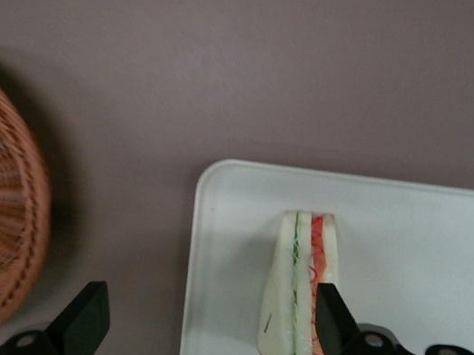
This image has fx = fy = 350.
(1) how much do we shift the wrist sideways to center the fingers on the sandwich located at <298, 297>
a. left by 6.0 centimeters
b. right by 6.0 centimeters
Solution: b.
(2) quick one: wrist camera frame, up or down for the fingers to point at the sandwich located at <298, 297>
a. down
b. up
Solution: a.
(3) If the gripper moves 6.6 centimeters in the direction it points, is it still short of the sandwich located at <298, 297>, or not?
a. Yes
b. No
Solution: a.
